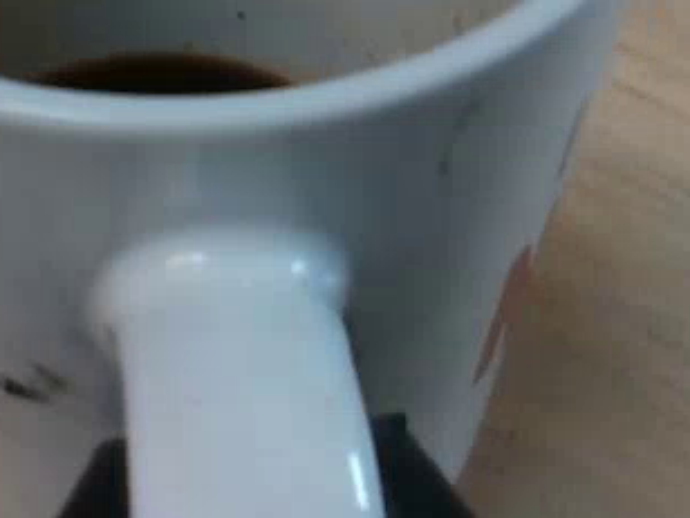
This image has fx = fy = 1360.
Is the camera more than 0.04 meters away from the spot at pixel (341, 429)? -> Yes.
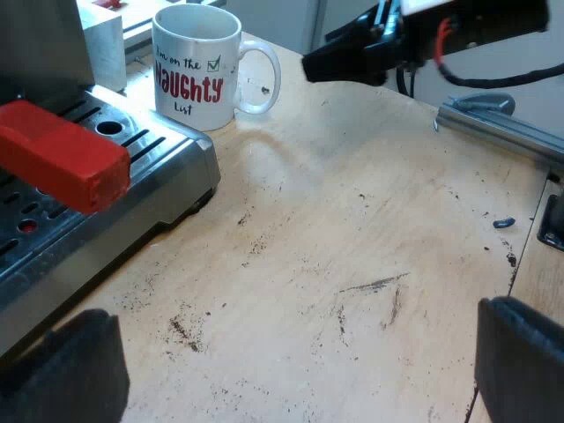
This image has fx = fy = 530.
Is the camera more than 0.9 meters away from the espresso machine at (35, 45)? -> No.
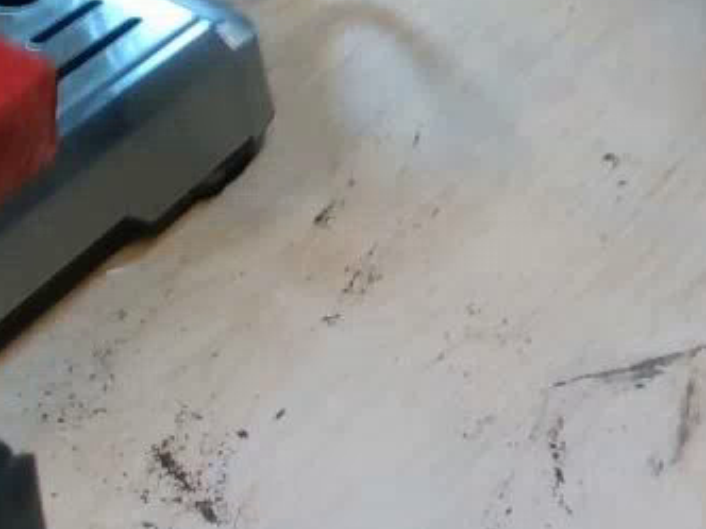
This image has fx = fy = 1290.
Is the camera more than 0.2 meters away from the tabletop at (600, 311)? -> Yes.
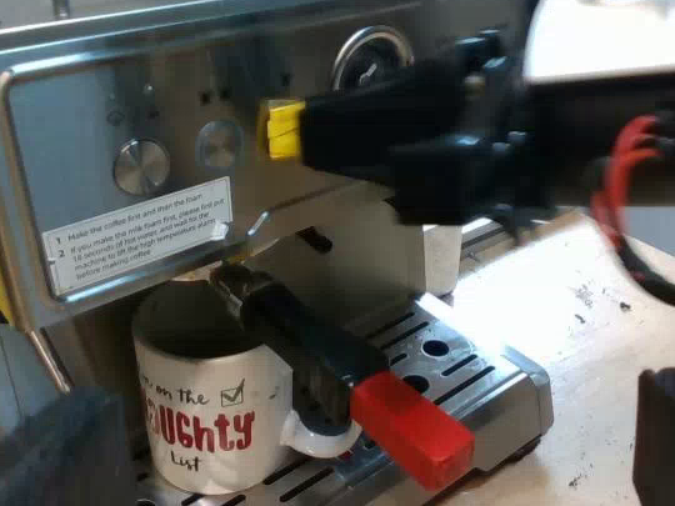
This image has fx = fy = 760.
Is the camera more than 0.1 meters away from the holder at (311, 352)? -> Yes.
